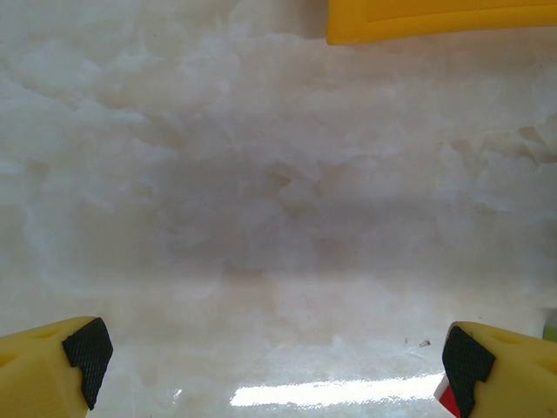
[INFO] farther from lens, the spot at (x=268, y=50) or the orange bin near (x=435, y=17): spot at (x=268, y=50)
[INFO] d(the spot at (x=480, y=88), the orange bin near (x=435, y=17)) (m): 0.055
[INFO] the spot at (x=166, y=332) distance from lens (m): 0.169
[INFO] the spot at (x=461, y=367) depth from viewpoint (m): 0.086
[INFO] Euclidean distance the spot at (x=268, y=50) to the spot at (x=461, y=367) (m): 0.161
